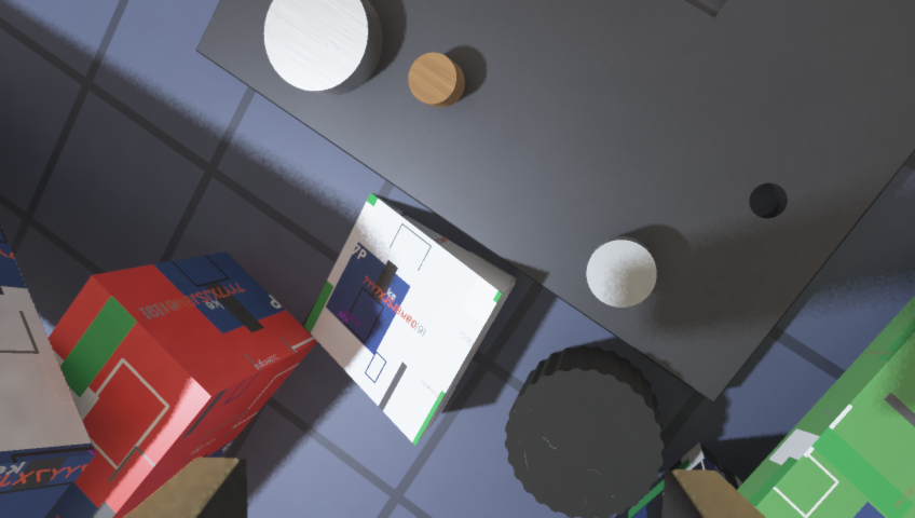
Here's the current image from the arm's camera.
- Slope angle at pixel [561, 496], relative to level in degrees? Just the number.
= 0
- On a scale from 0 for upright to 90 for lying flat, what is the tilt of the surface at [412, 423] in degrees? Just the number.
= 64
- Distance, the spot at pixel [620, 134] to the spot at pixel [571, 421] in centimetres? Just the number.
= 7.6
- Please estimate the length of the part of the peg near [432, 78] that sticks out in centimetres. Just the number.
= 0.9
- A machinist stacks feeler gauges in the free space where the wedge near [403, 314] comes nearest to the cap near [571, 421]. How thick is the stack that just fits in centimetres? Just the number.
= 1.7
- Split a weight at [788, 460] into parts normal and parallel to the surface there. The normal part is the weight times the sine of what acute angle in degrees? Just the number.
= 0
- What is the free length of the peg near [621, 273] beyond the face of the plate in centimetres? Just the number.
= 1.2
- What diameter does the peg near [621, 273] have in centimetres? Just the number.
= 1.7
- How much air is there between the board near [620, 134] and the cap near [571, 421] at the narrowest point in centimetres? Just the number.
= 0.6
